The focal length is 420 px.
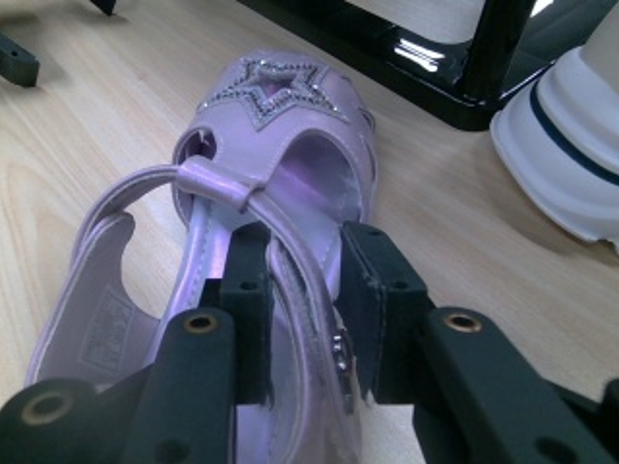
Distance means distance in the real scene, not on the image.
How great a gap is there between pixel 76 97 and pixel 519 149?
0.21 m

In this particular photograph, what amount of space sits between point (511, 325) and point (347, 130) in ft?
0.27

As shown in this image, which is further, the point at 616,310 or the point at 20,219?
the point at 20,219

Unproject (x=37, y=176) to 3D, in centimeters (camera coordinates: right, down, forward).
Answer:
(-12.6, -2.6, 18.3)

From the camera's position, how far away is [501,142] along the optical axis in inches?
6.36

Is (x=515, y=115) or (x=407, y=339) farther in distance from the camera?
(x=515, y=115)

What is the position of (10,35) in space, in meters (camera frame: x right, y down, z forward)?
(-0.200, -0.132, 0.261)

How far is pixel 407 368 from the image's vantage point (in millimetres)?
73

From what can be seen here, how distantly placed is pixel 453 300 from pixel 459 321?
0.254 feet

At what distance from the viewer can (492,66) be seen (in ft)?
0.56

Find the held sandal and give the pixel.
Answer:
[213, 180]

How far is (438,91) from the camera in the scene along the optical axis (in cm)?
18.6

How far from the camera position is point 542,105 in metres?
0.15

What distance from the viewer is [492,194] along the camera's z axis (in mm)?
168

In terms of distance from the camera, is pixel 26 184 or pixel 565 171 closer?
pixel 565 171

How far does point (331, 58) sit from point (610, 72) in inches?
5.08

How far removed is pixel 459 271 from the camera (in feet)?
0.49

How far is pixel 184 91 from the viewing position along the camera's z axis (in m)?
0.21
